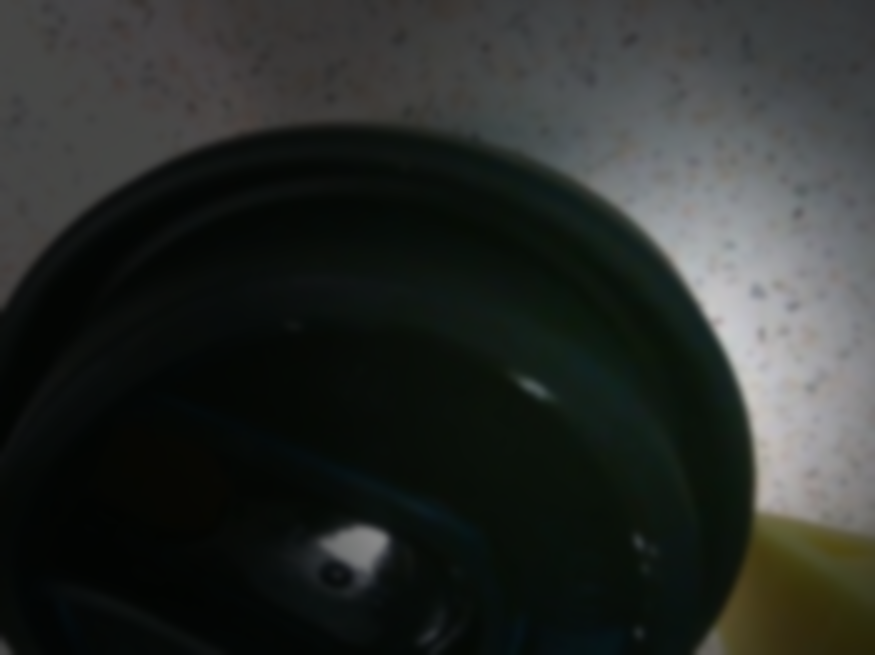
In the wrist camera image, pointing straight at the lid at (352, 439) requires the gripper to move up.
